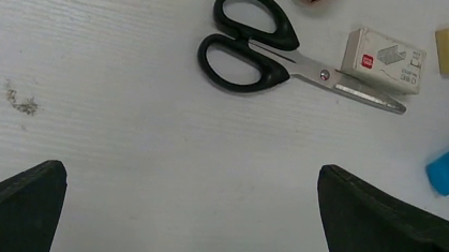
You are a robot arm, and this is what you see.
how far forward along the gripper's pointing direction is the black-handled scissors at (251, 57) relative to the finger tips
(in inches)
4.6 inches
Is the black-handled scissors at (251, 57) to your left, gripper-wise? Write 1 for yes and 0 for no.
0
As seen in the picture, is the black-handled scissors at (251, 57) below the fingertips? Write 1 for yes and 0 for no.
0
